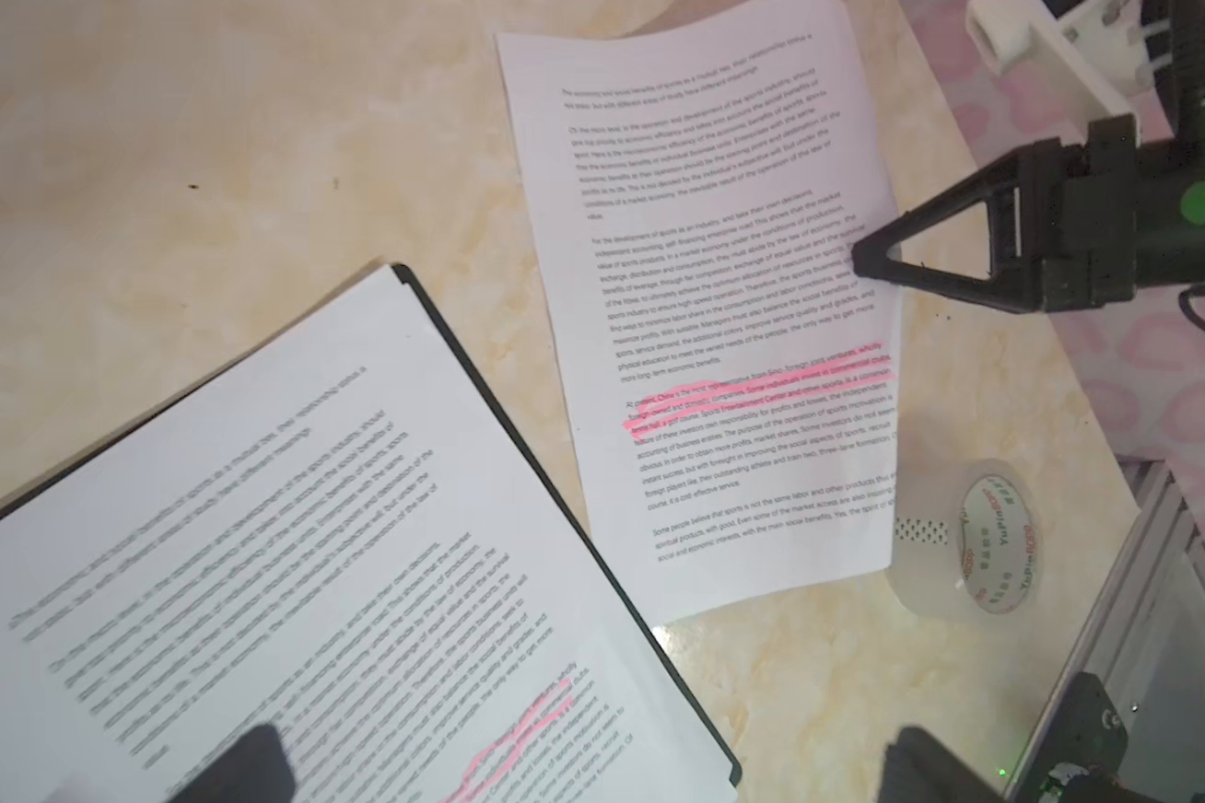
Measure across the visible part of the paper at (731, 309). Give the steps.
Physical span ≈ 31.5 cm
Edges: (677, 30), (785, 588)
Apparent span = √((785 − 677)² + (588 − 30)²) = 568 px
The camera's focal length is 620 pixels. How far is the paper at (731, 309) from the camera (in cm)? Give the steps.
Distance = focal length × physical span / apparent span = 620 × 31.5 / 568 = 34.4 cm
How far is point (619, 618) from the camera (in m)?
0.309
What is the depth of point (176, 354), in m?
0.242
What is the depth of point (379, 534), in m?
0.266
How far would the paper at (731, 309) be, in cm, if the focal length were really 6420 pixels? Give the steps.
Distance = focal length × physical span / apparent span = 6420 × 31.5 / 568 = 356.0 cm
